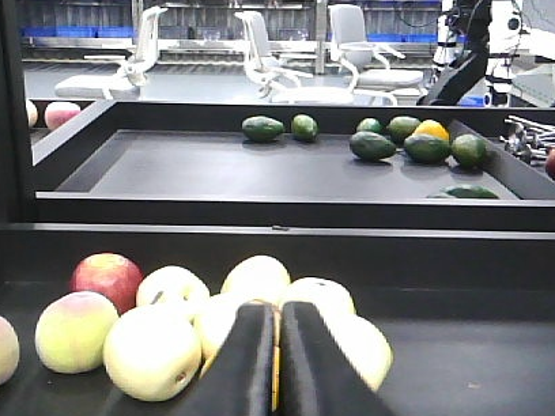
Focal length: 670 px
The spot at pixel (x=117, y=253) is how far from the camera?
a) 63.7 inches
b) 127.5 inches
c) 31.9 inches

c) 31.9 inches

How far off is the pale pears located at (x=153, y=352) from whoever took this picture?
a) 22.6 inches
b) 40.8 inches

a) 22.6 inches

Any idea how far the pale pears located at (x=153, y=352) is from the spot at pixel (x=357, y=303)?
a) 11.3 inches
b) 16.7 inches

a) 11.3 inches

